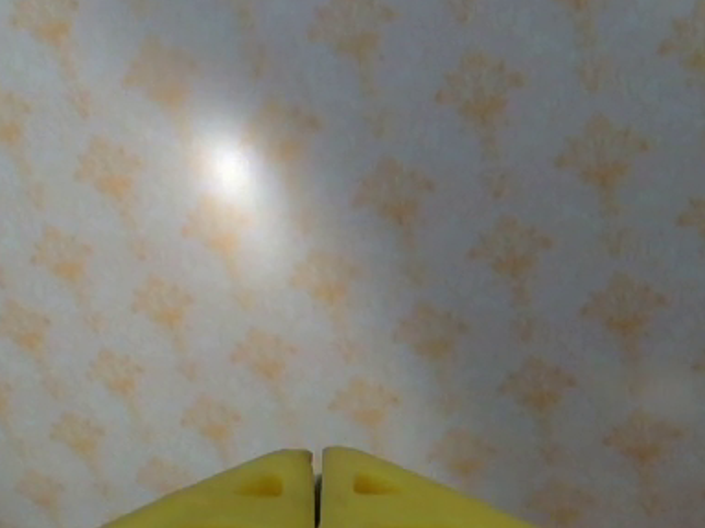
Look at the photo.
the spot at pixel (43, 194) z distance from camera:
56.7 centimetres
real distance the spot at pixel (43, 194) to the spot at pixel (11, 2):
15.0 centimetres
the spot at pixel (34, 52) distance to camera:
51.1 centimetres
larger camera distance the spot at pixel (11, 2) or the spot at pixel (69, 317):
the spot at pixel (69, 317)
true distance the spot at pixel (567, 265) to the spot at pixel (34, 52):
42.2 centimetres
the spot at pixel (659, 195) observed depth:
49.5 centimetres
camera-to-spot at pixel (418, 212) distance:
52.7 centimetres
